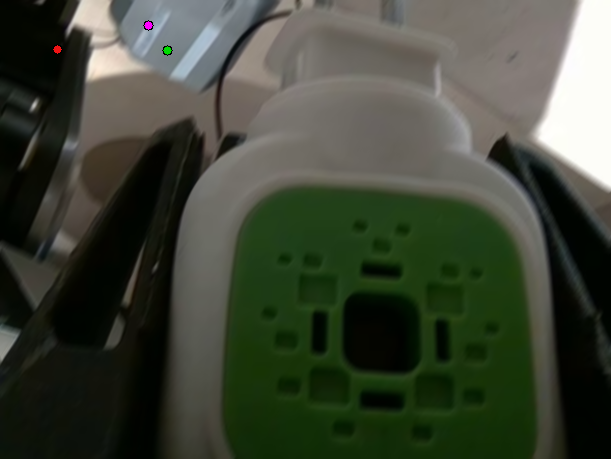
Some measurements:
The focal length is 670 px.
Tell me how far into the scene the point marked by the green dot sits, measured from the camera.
0.931 m.
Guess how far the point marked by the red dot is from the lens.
0.628 m.
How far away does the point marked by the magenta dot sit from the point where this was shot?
0.906 m.
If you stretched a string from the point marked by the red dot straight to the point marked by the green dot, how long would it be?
0.316 m.
